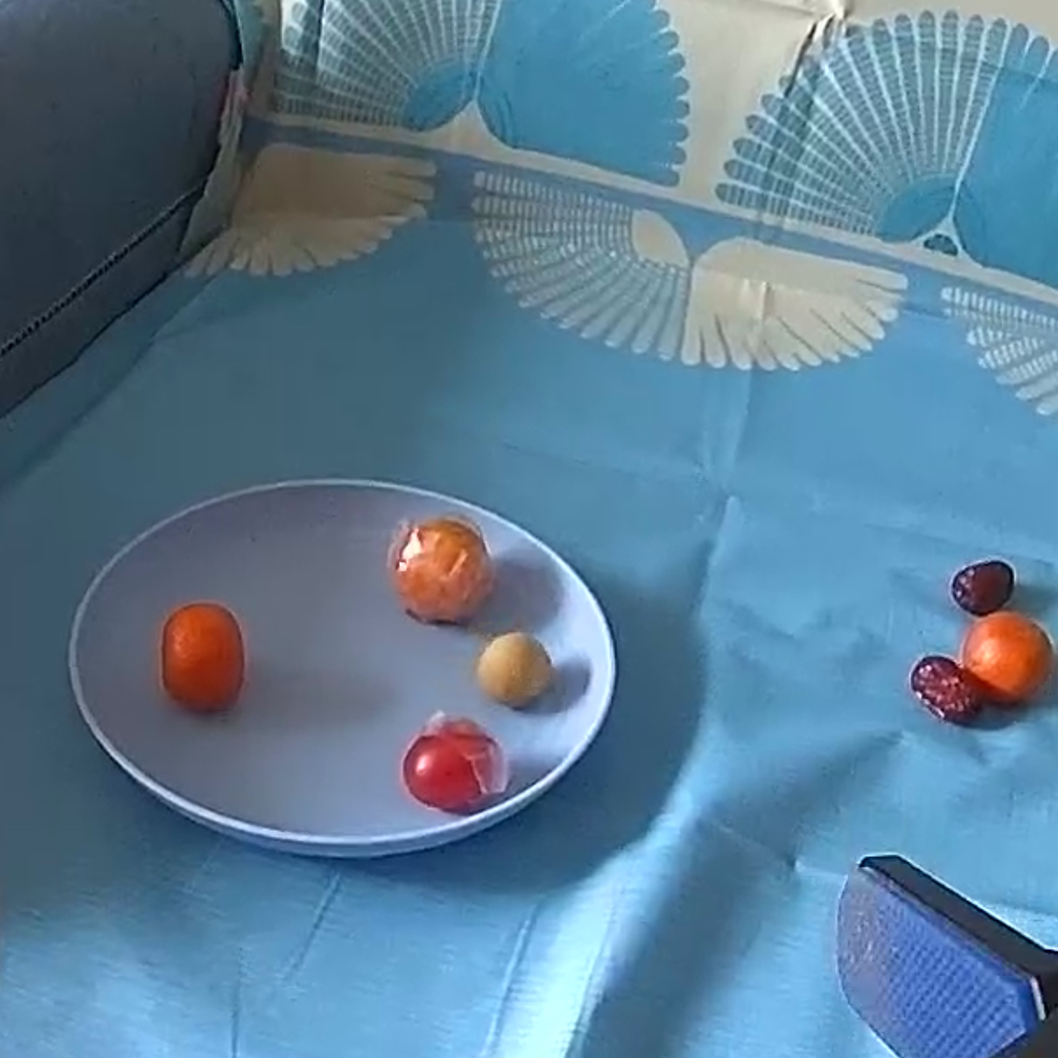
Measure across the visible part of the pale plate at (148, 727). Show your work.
True size: about 19.1 cm
Opposite edges: (71, 678), (619, 659)
Size in the image = sqrt((619 - 71)^2 + (678 - 659)^2) = 548 px
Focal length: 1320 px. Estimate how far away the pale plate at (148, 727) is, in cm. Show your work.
Depth = focal length * true size / size in the image = 1320 * 19.1 / 548 = 46.0 cm
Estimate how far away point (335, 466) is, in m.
0.58
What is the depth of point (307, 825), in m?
0.41
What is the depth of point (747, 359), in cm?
66.8
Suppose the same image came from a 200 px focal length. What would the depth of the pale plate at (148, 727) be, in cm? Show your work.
Depth = focal length * true size / size in the image = 200 * 19.1 / 548 = 7.0 cm
